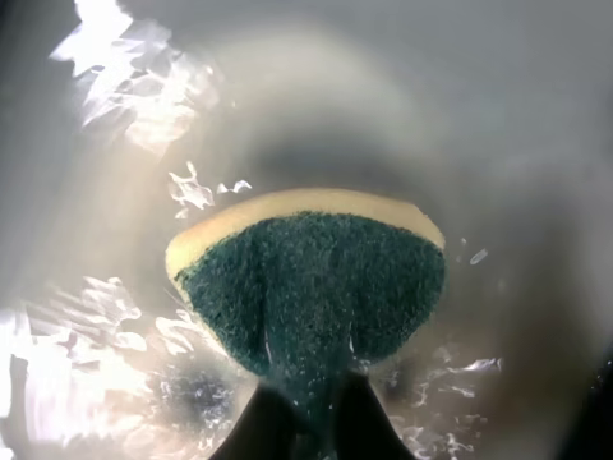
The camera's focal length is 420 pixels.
Q1. How far away from the viewer does pixel (21,225) sit (centimeters)?
A1. 9.9 cm

Q2. How much distance separates the camera from pixel (310,42) (centimeters)?
A2. 9.8 cm

Q3. Need depth of the sponge @ (310,294) from the camera. Give it in centimeters.
A3. 8.5 cm

Q4. Please compute the straight-line distance between pixel (313,125) and the sponge @ (310,294). Give it in centimeters.
A4. 4.1 cm

Q5. Depth estimate for pixel (528,362), please. Give it in centimeters.
A5. 10.8 cm

Q6. Guess how far pixel (501,47) is from the lens. Give it in centimeters.
A6. 10.0 cm

